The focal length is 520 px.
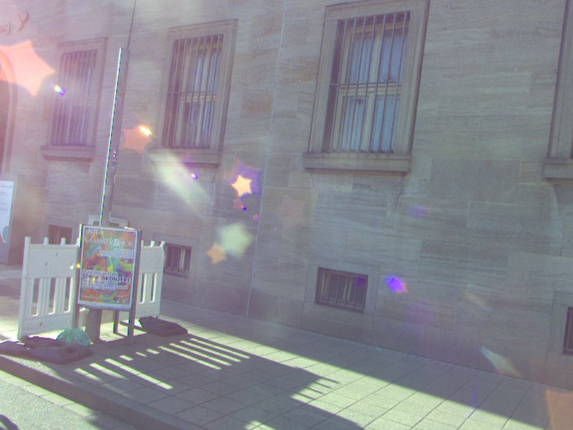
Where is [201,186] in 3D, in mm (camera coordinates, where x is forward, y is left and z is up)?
(9103, 1465, 462)

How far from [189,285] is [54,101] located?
551cm

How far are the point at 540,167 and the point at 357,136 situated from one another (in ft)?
8.74

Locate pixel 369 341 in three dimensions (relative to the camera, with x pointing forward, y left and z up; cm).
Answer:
(717, -116, -170)

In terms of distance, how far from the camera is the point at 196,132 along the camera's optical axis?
9.42 m

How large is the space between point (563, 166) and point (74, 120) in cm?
951

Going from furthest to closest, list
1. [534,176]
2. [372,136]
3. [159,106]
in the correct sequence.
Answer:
[159,106] → [372,136] → [534,176]

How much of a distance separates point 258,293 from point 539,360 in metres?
4.14

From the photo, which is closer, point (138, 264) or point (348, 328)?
point (138, 264)

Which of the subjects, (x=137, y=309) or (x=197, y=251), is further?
(x=197, y=251)

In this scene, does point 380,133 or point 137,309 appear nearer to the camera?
point 137,309

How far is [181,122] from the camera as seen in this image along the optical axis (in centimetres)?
995

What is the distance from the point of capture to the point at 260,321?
8121 millimetres

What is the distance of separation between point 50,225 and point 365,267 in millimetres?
7418

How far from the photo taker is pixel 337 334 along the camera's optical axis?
7.44m

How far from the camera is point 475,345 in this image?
6.42m

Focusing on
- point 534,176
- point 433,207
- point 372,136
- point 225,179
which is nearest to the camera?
point 534,176

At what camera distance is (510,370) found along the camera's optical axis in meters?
6.17

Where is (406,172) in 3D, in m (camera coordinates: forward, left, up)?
(7.08, -1.64, 0.55)

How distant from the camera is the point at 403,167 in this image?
23.3 feet

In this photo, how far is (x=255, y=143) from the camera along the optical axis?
858 cm

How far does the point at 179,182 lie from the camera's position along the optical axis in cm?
943

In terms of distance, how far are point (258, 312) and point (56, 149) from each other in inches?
240
